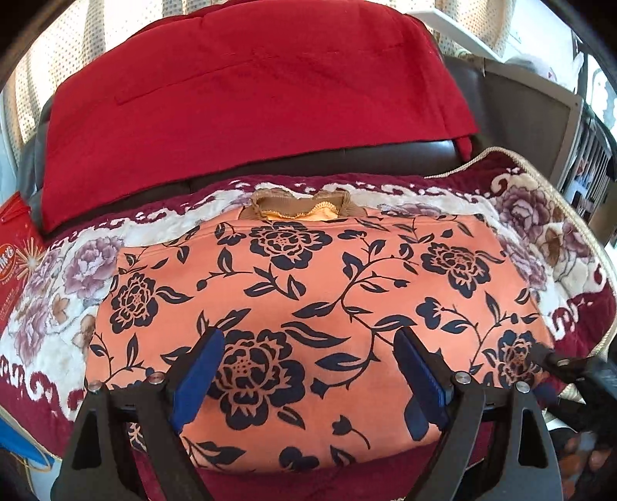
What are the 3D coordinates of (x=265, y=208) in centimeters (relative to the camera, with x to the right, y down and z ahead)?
(-4.9, -6.6, 27.1)

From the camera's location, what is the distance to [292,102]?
0.385m

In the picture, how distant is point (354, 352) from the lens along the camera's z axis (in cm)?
15.1

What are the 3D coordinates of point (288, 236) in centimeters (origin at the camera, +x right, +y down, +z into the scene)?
(-1.8, -2.6, 22.6)

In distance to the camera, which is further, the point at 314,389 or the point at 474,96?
the point at 474,96

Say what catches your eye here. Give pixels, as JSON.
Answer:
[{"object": "plush maroon floral blanket", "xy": [69, 270]}]

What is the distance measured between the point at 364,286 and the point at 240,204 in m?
0.201

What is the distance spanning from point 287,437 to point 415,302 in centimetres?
13.9

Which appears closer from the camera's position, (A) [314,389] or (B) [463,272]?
(A) [314,389]

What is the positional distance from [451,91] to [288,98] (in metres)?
0.415

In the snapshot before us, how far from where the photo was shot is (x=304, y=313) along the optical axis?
0.172 meters

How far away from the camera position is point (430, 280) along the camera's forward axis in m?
0.193

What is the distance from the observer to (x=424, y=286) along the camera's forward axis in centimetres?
18.8

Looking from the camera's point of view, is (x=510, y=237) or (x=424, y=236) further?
(x=510, y=237)

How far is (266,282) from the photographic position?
18.9 centimetres

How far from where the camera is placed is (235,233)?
9.11 inches

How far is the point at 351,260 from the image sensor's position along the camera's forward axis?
0.209 meters

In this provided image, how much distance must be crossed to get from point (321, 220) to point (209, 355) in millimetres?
214
